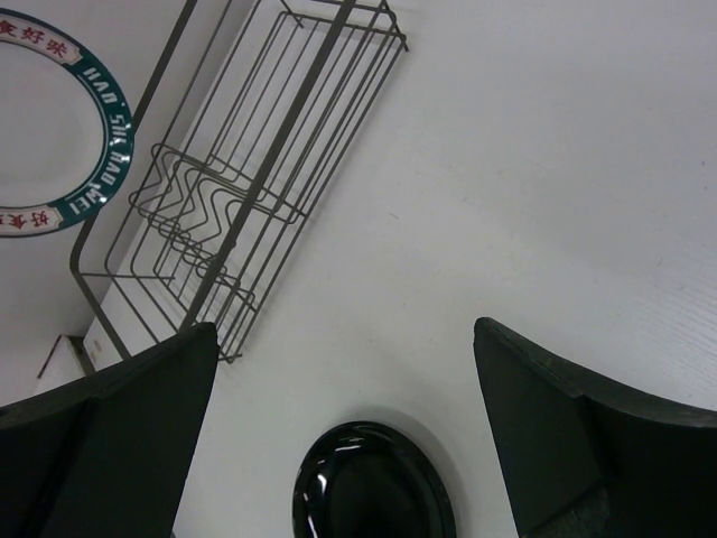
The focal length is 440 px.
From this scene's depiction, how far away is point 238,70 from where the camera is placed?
23.27 inches

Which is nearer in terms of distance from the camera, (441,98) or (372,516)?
(372,516)

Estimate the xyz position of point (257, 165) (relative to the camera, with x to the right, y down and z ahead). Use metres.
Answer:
(-0.123, -0.126, 0.524)

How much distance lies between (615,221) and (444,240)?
125mm

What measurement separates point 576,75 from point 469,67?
9.2cm

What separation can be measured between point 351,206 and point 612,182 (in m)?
0.224

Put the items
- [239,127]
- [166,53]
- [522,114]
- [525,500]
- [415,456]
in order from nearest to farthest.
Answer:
[525,500]
[415,456]
[522,114]
[166,53]
[239,127]

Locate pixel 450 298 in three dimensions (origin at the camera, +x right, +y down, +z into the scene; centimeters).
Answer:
(7.2, 2.1, 35.3)

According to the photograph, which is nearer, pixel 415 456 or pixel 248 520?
pixel 415 456

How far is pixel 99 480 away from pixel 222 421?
0.424 metres

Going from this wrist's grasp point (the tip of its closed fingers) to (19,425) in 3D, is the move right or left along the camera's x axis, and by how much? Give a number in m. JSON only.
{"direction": "left", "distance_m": 0.048}

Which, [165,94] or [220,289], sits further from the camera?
[165,94]

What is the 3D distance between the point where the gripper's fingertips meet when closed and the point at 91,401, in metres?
0.081

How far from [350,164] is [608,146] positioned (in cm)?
23.0

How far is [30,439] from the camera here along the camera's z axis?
65 mm

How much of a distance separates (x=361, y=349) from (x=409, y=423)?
3.00 inches

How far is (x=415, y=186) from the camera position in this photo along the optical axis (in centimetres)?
39.4

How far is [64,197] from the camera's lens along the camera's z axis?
0.433m

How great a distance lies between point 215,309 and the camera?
1.690ft

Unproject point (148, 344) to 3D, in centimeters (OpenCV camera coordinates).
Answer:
(-28.2, 9.6, 58.5)

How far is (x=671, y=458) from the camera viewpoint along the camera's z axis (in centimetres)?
5.4

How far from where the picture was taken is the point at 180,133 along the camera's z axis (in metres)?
0.660

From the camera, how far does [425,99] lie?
0.407m

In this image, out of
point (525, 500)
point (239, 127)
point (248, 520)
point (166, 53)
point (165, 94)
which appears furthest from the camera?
point (165, 94)

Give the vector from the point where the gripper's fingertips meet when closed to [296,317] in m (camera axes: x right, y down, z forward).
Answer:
(-0.059, 0.026, 0.295)

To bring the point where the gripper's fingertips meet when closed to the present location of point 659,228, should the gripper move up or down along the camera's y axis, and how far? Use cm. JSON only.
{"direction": "up", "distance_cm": 4.8}

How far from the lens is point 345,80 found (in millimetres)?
468
